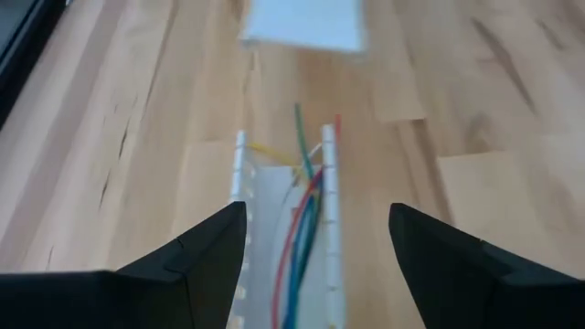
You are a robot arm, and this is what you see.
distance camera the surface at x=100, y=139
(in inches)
9.6 inches.

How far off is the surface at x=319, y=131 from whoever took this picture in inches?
8.4 inches.

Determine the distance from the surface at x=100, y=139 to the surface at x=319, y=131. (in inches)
7.1 inches.

